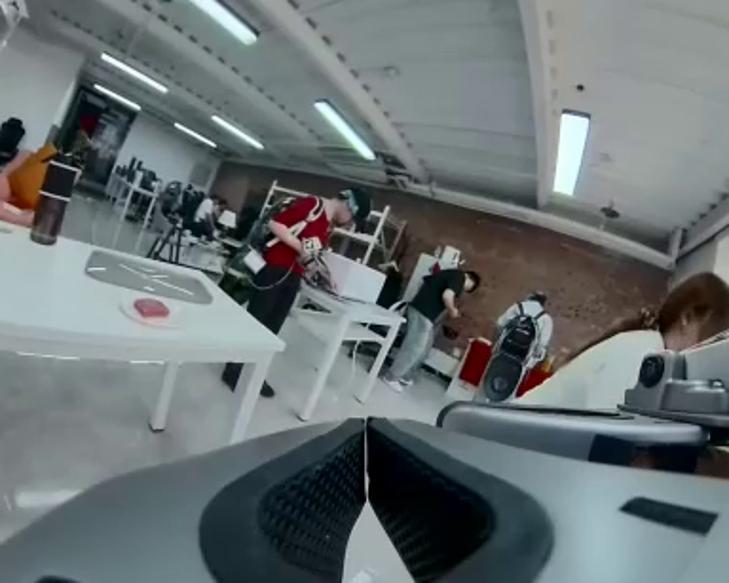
Query: Which is nearer to the camera, would you say: the surface at (x=291, y=424) or the surface at (x=595, y=225)?
Result: the surface at (x=291, y=424)
Query: Is the camera more than 2 metres away from the surface at (x=600, y=204)? (Y/N)
Result: Y
Query: Pick the nearer of the surface at (x=395, y=413) and the surface at (x=621, y=295).
Result: the surface at (x=395, y=413)
Query: For the surface at (x=306, y=325) and the surface at (x=559, y=297), whose distance to the camera is larger?
Result: the surface at (x=559, y=297)
Query: what is distance between the surface at (x=395, y=413) and the surface at (x=621, y=295)
Result: ~3.19 metres
